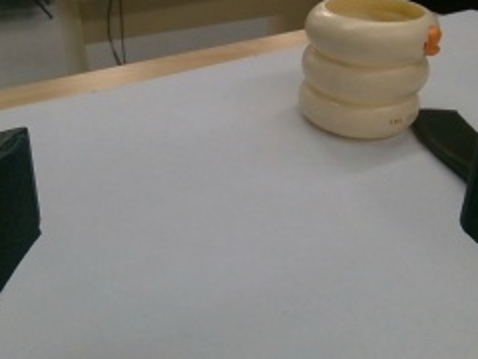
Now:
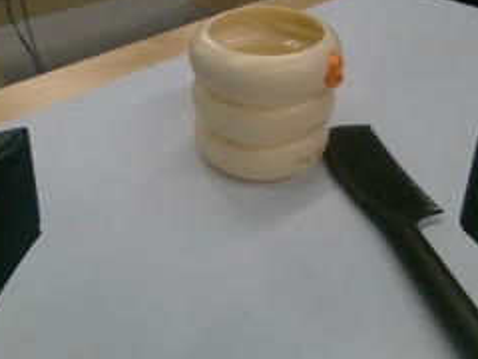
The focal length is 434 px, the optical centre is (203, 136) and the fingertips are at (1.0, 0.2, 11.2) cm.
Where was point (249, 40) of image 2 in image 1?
[360, 15]
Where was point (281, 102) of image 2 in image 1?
[385, 63]
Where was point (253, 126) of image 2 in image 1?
[357, 84]
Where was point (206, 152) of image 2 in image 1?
[308, 113]
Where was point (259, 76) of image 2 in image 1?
[368, 38]
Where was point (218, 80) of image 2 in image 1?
[331, 43]
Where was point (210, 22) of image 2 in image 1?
[325, 2]
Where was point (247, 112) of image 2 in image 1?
[353, 72]
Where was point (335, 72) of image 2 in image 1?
[433, 43]
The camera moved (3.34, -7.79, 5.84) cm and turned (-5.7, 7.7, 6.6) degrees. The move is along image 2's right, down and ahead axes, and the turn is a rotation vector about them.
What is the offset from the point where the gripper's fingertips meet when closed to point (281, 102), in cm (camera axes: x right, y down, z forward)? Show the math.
Same point in image 1: (385, 63)
Lens distortion: small
Without the rotation = (385, 63) rotated by (5.7, -7.7, -6.6) degrees = (312, 5)
Parallax in y = 5 - 102 = -97 px
Pixels from centre = 5 - 136 = -131 px
Depth = (focal length * move down - pixels from centre * move ahead) / parallax = (434 * (-7.79) - (-131) * 5.84) / (-97) = (-3380.86 - (-765.04)) / (-97) = -2615.82 / (-97) = 27.0 cm
Right of the camera = (x - centre x) * depth / focal length = (281 - 203) * 27.0 / 434 = 4.9 cm
Down from the camera = (y - centre y) * depth / focal length = (102 - 136) * 27.0 / 434 = -2.1 cm
Offset = (right, down, depth) - fingertips = (4.9, -2.1, 27.0) - (1.0, 0.2, 11.2) = (3.9, -2.3, 15.8) cm
Is that point where the fingertips would close? no
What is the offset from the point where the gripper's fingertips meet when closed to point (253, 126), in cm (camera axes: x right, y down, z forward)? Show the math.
Same point in image 1: (357, 84)
Lens distortion: small
Without the rotation = (357, 84) rotated by (5.7, -7.7, -6.6) degrees = (287, 28)
Parallax in y = 28 - 126 = -98 px
Pixels from centre = 28 - 136 = -108 px
Depth = (focal length * move down - pixels from centre * move ahead) / parallax = (434 * (-7.79) - (-108) * 5.84) / (-98) = (-3380.86 - (-630.72)) / (-98) = -2750.14 / (-98) = 28.1 cm
Right of the camera = (x - centre x) * depth / focal length = (253 - 203) * 28.1 / 434 = 3.2 cm
Down from the camera = (y - centre y) * depth / focal length = (126 - 136) * 28.1 / 434 = -0.6 cm
Offset = (right, down, depth) - fingertips = (3.2, -0.6, 28.1) - (1.0, 0.2, 11.2) = (2.2, -0.8, 16.9) cm
Is that point where the fingertips would close? no
